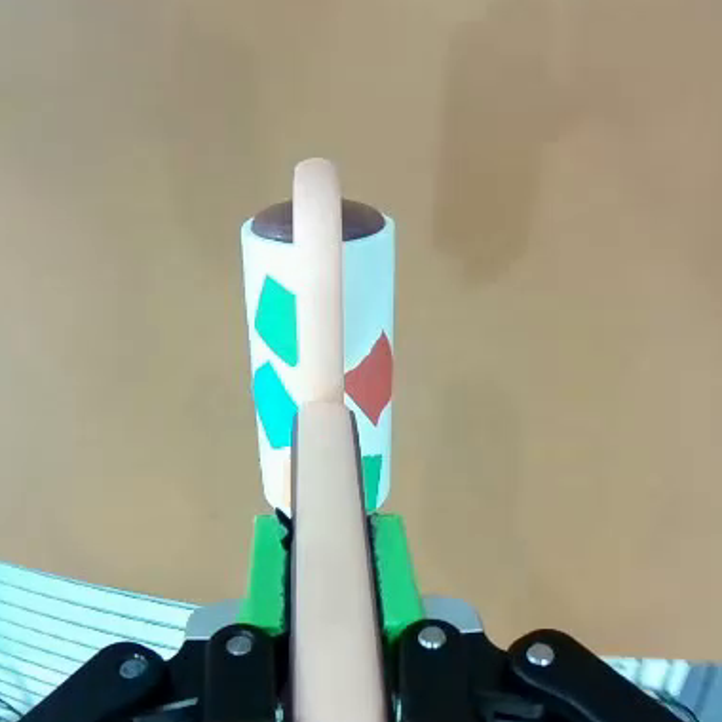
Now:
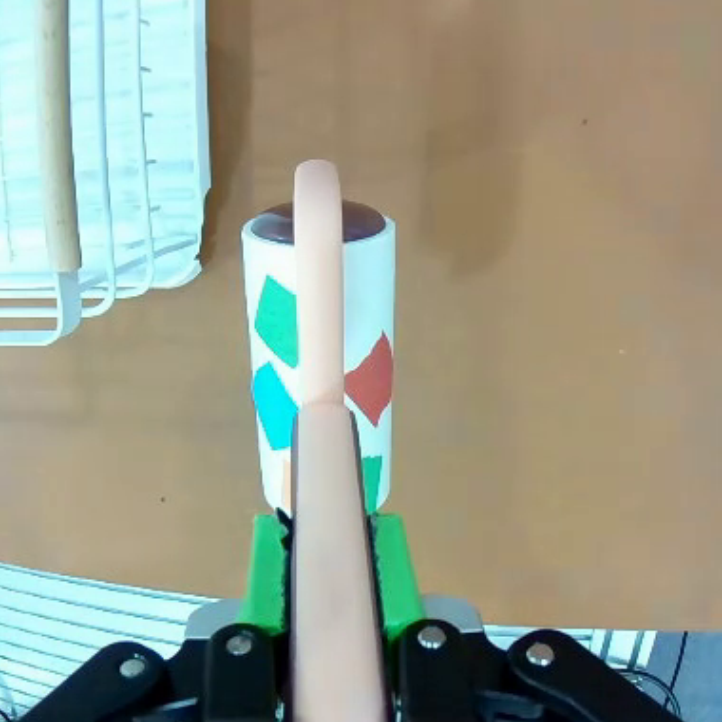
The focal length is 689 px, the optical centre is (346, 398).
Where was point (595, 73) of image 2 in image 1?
[669, 109]
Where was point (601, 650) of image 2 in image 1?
[632, 678]
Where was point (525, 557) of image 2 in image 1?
[571, 586]
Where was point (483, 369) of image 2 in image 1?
[543, 400]
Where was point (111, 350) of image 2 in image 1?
[164, 363]
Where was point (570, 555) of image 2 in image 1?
[616, 586]
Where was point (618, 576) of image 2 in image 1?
[660, 608]
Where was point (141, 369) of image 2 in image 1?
[194, 384]
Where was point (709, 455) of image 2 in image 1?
out of view
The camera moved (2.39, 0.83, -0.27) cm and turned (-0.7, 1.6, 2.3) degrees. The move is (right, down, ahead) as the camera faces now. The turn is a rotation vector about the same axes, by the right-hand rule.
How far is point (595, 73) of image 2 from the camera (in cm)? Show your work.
In image 1: (669, 109)
Lens distortion: too large to triangulate
Depth by eye ≈ 31.6 cm
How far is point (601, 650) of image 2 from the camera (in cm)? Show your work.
In image 1: (632, 678)
Lens distortion: too large to triangulate
Depth by eye ≈ 58.0 cm
